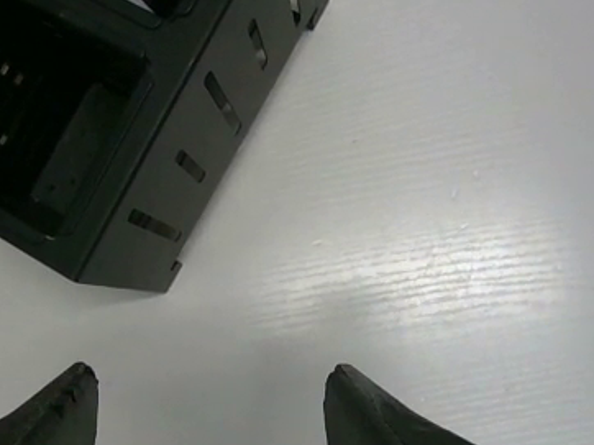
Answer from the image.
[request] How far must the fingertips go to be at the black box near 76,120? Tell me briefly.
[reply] I estimate 25 cm.
